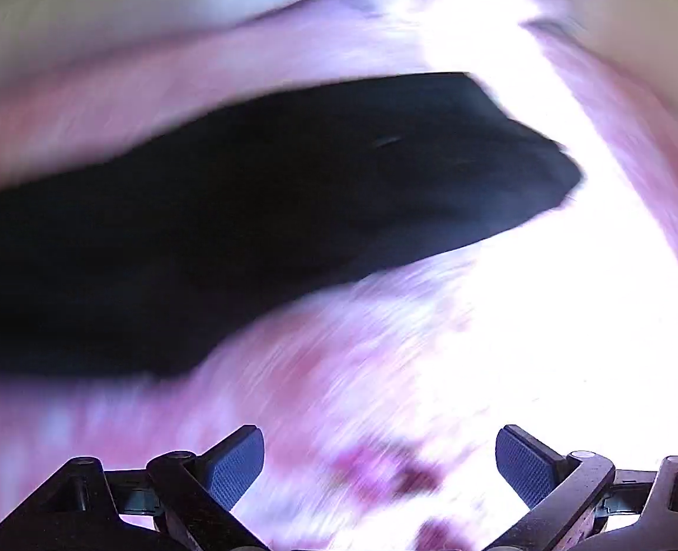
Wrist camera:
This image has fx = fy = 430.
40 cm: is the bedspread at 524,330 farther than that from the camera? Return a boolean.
false
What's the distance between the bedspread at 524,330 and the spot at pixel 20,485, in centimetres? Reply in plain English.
Measured in 3D, the distance from the bedspread at 524,330 to the spot at pixel 20,485 is 29.0 cm.
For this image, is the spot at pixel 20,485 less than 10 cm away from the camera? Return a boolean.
false
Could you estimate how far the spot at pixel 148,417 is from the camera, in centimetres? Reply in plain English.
Relative to the camera, the spot at pixel 148,417 sits at a depth of 19.1 cm.
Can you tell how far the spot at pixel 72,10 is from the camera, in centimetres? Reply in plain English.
The spot at pixel 72,10 appears at a camera distance of 42.5 cm.
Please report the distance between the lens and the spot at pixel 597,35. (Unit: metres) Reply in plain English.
The distance between the lens and the spot at pixel 597,35 is 0.618 m.
